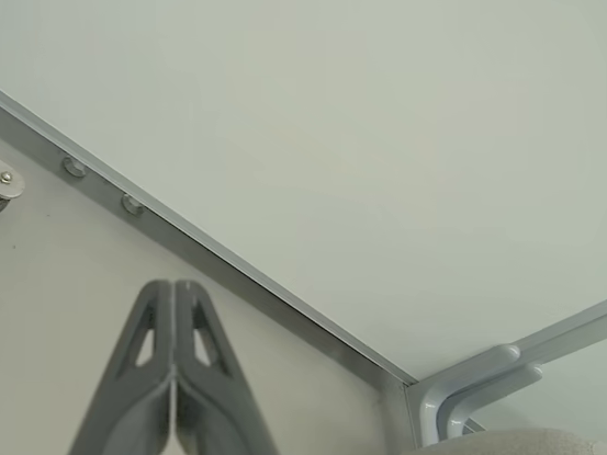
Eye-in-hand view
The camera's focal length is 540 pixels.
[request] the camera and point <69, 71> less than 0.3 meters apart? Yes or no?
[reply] No.
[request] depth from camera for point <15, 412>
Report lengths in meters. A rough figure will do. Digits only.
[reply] 0.46
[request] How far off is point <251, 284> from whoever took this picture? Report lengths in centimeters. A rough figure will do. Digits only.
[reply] 89
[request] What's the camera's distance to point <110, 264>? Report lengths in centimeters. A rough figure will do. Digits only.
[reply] 67
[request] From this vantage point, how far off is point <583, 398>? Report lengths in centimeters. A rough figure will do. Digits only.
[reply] 98
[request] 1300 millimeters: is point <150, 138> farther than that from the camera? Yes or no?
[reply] No.
